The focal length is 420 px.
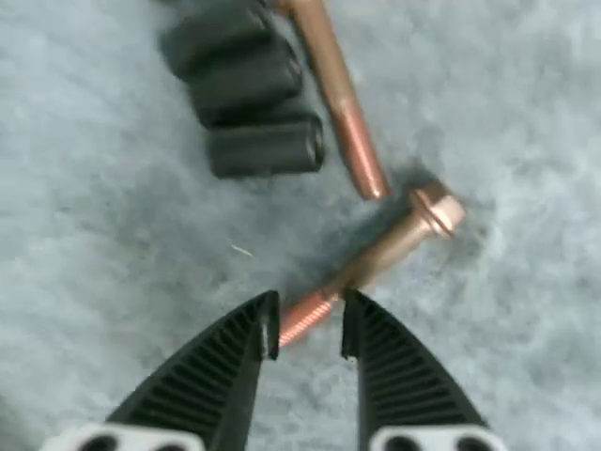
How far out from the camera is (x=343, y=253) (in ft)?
0.448

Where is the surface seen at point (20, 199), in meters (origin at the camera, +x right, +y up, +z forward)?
(-0.121, 0.011, 0.176)

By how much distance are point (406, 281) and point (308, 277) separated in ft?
0.104

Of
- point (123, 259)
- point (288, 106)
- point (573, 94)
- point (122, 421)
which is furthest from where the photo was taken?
point (123, 259)

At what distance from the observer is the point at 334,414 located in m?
0.140

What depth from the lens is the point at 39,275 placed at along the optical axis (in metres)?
0.174

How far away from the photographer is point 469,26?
0.124m

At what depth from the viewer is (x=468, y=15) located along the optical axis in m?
0.124

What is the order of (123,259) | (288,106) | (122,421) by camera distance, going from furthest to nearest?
(123,259), (288,106), (122,421)

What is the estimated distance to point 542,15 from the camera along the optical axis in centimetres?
11.9

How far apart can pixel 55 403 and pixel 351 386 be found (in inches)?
4.99

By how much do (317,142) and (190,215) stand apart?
5.6 cm

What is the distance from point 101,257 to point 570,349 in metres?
0.162

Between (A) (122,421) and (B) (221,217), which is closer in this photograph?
(A) (122,421)

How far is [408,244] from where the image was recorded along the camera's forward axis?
0.415 feet

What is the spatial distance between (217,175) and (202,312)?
50 millimetres

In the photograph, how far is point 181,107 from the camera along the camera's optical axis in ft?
0.499

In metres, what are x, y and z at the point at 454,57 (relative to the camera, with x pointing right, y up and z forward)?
(0.042, 0.050, 0.126)

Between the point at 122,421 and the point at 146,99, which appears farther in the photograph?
the point at 146,99

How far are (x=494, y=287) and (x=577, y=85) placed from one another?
0.060 meters

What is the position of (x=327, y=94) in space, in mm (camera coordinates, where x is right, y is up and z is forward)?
(5, 41, 131)

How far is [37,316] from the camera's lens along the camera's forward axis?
176 millimetres

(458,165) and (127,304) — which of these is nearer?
(458,165)
